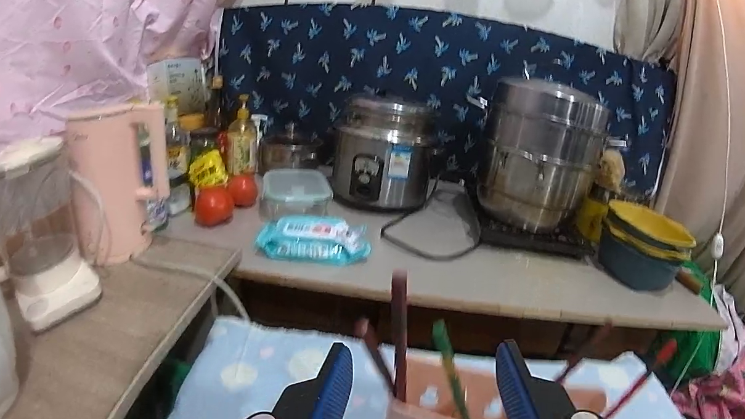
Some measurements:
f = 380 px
<question>Would sliding the pink kettle a little leftward in the image bring it nearer to the rice cooker?</question>
<answer>no</answer>
<question>If you push the pink kettle toward the centre of the photo, on which side of it are you, right or left?</question>
<answer>left</answer>
<question>Is the claim 'the pink kettle is nearer the camera than the rice cooker' false?</question>
<answer>no</answer>
<question>Suppose the lens is sharp at the distance of the pink kettle. Is the rice cooker blurry from being in front of the focus or behind the focus?</question>
<answer>behind the focus</answer>
<question>If I add a logo on one half, which half keeps it off the part of the steel steamer pot at pixel (545, 159), right or left?</question>
<answer>left</answer>
